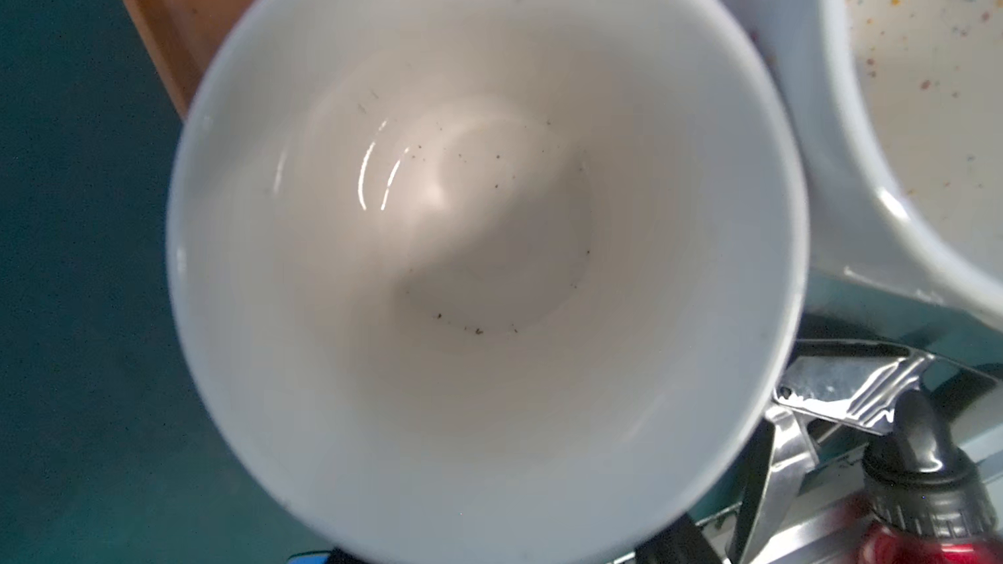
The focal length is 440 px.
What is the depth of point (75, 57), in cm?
13.4
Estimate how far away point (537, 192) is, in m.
0.125
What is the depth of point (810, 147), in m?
0.060
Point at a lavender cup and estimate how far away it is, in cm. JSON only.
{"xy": [482, 222], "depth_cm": 12.7}
